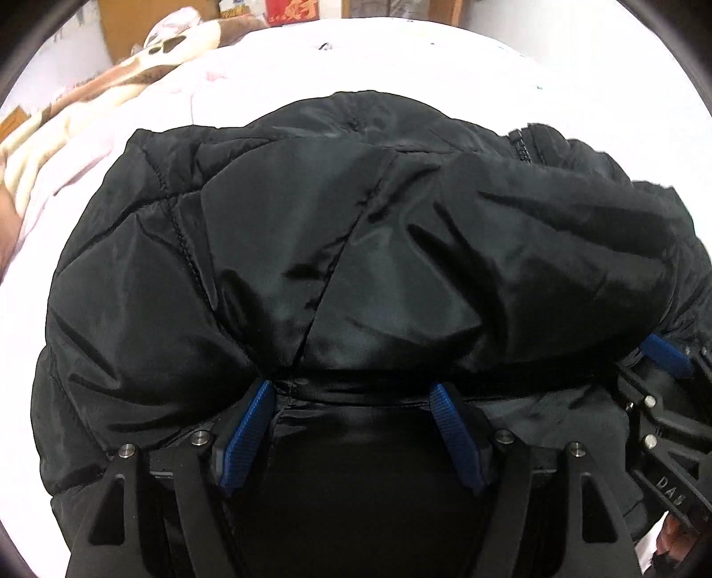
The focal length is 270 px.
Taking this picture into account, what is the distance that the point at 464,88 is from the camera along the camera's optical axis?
8.64 inches

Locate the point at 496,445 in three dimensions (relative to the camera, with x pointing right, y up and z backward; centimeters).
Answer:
(4.3, -4.1, -6.7)

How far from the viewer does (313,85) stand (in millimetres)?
218

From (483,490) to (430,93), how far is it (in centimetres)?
33.9

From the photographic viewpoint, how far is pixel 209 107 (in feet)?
0.707

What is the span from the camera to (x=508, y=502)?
0.046m

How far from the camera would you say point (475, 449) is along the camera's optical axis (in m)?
0.068

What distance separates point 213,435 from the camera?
0.073m

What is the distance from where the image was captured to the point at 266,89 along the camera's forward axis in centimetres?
21.8

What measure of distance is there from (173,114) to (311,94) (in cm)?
18.3

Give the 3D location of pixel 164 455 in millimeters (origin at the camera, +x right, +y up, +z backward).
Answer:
(-60, -46, -62)

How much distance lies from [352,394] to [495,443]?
0.067 metres

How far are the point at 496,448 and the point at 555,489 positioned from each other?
0.025 metres

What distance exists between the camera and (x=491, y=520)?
43mm

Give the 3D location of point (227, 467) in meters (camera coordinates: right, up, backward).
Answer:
(-0.037, -0.046, -0.064)

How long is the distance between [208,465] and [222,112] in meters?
0.322

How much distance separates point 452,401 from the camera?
0.304 ft
